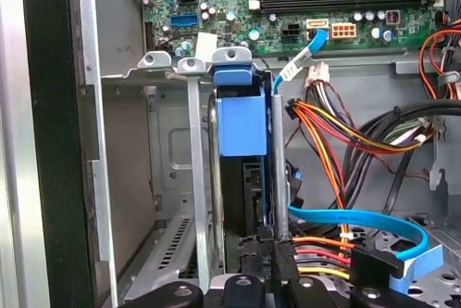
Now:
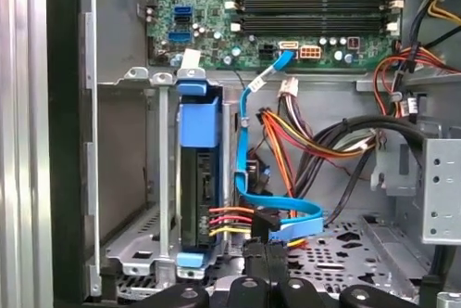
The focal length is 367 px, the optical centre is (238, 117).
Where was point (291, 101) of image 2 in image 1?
[324, 90]
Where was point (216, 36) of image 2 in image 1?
[229, 18]
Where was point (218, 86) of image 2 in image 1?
[266, 72]
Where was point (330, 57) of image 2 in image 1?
[366, 36]
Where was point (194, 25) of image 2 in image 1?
[202, 5]
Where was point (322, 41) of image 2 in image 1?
[357, 16]
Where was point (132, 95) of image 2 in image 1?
[132, 93]
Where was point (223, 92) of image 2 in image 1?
[271, 80]
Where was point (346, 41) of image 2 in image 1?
[384, 15]
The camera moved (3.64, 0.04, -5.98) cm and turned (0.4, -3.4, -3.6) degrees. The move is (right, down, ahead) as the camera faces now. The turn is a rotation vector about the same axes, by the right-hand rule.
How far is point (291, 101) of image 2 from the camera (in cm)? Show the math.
Same point in image 1: (324, 90)
Lens distortion: small
Corrected for the turn = (324, 90) rotated by (-0.4, 3.4, 3.6) degrees = (349, 98)
Disparity in x = 349 - 291 = 58 px
Pixels from centre = 349 - 238 = 111 px
Depth = (focal length × move right - pixels from centre × move ahead) / disparity = (367 × 3.64 - 111 × (-5.98)) / 58 = (1335.88 - (-663.78)) / 58 = 1999.66 / 58 = 34.5 cm
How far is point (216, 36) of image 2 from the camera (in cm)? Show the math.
Same point in image 1: (229, 18)
Lens distortion: small
Corrected for the turn = (229, 18) rotated by (-0.4, 3.4, 3.6) degrees = (257, 21)
Disparity in x = 257 - 216 = 41 px
Pixels from centre = 257 - 238 = 19 px
Depth = (focal length × move right - pixels from centre × move ahead) / disparity = (367 × 3.64 - 19 × (-5.98)) / 41 = (1335.88 - (-113.62)) / 41 = 1449.5 / 41 = 35.4 cm
